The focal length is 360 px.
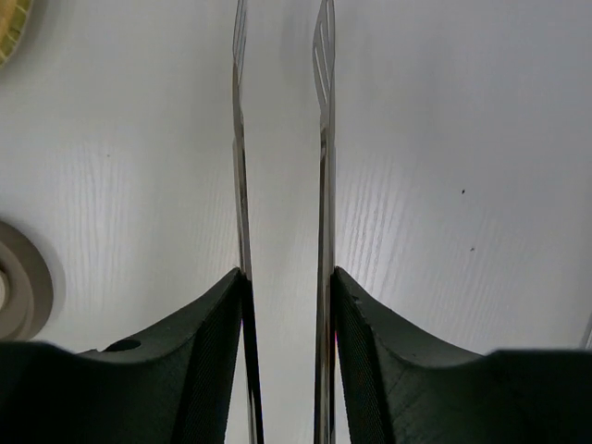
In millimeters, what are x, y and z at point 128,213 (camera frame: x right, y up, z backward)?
(-127, 9, -274)

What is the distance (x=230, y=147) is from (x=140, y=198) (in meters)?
0.080

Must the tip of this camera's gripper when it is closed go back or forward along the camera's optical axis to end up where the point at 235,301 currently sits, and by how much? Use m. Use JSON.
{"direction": "back", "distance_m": 0.035}

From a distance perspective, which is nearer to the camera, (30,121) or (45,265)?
(30,121)

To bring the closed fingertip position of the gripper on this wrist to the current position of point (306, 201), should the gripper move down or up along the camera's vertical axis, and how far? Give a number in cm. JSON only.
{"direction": "up", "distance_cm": 3.7}

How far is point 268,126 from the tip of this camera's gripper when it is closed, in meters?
0.138

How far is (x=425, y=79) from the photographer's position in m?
0.239

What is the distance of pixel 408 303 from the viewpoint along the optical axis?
0.893 ft

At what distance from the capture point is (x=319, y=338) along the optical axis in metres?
0.283

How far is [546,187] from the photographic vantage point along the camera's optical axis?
0.812 feet

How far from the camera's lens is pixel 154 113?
25.7cm

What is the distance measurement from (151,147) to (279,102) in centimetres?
9.9

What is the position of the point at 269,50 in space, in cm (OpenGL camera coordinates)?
(-1.8, 11.7, -24.3)

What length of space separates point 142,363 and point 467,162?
9.83 inches

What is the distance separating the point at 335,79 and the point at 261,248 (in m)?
0.130

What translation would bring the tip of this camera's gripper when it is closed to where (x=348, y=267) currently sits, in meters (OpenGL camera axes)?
(0.043, -0.012, -0.121)

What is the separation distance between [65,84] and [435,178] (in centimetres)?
27.2

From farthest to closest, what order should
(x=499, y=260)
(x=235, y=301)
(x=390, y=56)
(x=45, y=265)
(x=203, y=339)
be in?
1. (x=45, y=265)
2. (x=499, y=260)
3. (x=390, y=56)
4. (x=235, y=301)
5. (x=203, y=339)

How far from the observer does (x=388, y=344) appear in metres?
0.074

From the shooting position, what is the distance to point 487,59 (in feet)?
0.769

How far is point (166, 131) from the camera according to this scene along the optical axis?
0.259 m

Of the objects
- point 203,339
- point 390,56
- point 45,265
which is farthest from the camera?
point 45,265

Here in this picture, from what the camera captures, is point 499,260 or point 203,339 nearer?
point 203,339

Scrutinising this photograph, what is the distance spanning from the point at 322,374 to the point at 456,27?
0.267 metres

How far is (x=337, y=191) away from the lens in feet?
0.849

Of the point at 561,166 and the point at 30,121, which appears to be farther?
the point at 30,121

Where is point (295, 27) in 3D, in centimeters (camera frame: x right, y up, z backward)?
(0.0, 13.1, -23.9)
